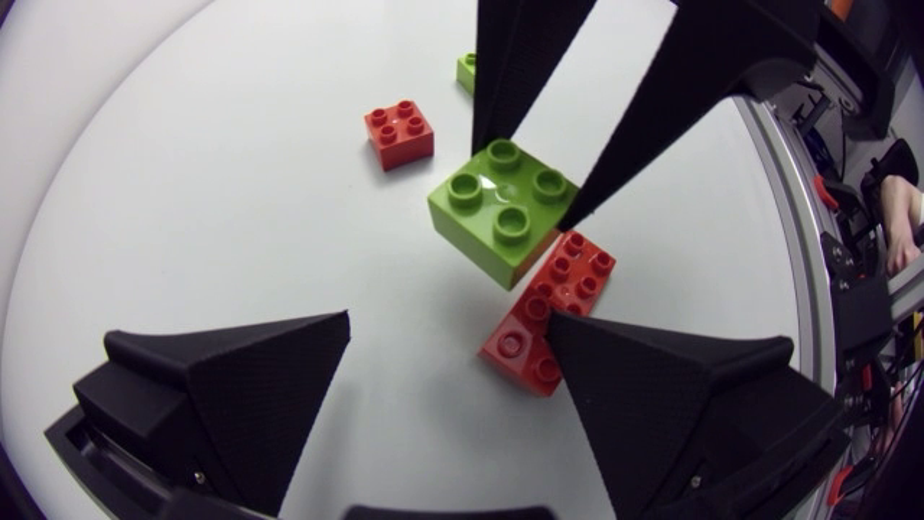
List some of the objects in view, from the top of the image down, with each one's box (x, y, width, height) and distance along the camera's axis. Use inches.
1. red toy brick: [364, 100, 71, 70]; 6.7 in
2. red toy brick: [479, 231, 136, 166]; 5.6 in

